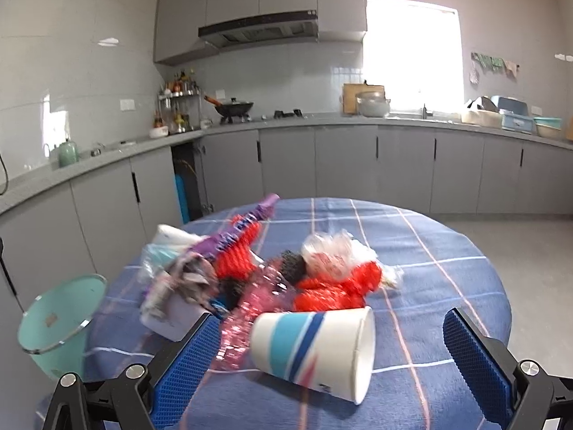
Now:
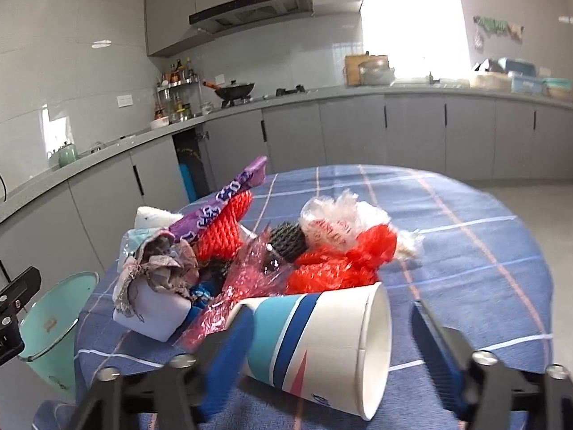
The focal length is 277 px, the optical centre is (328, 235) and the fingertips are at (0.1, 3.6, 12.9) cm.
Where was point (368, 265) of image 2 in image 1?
[359, 292]
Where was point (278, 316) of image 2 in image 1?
[295, 327]
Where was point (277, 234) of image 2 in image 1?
[282, 261]
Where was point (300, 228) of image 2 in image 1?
[302, 258]
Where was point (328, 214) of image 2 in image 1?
[327, 248]
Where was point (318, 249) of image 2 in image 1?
[317, 276]
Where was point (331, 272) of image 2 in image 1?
[332, 297]
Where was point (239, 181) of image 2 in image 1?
[255, 214]
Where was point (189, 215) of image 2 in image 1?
[209, 238]
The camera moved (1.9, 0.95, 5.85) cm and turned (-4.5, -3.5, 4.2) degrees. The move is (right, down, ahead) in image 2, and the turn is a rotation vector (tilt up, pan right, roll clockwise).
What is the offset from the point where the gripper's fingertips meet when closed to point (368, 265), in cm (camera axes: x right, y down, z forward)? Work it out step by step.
Same point in image 1: (359, 292)
Lens distortion: small
Corrected for the turn = (359, 292) rotated by (4.5, 3.5, -4.2) degrees = (379, 267)
Disparity in x = 379 - 368 = 11 px
Pixels from centre = 379 - 328 = 51 px
Depth = (focal length × move right - pixels from centre × move ahead) / disparity = (277 × 1.9 - 51 × 5.85) / 11 = (526.3 - 298.35) / 11 = 227.95 / 11 = 20.7 cm
Right of the camera = (x - centre x) × depth / focal length = (368 - 328) × 20.7 / 277 = 3.0 cm
Down from the camera = (y - centre y) × depth / focal length = (265 - 235) × 20.7 / 277 = 2.2 cm
From the fingertips = (right, down, depth) - fingertips = (3.0, 2.2, 20.7) - (0.1, 3.6, 12.9) = (2.9, -1.4, 7.8) cm
If I closed now, would that point be between the fingertips? no
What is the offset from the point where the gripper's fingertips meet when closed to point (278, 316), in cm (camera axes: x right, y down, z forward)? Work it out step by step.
Same point in image 1: (295, 327)
Lens distortion: small
Corrected for the turn = (295, 327) rotated by (4.5, 3.5, -4.2) degrees = (318, 305)
Disparity in x = 318 - 278 = 40 px
Pixels from centre = 318 - 328 = -10 px
Depth = (focal length × move right - pixels from centre × move ahead) / disparity = (277 × 1.9 - (-10) × 5.85) / 40 = (526.3 - (-58.5)) / 40 = 584.8 / 40 = 14.6 cm
Right of the camera ≈ -2.8 cm
Down from the camera ≈ 4.4 cm
From the fingertips = (right, down, depth) - fingertips = (-2.8, 4.4, 14.6) - (0.1, 3.6, 12.9) = (-2.9, 0.8, 1.7) cm
If I closed now, would that point be between the fingertips? maybe
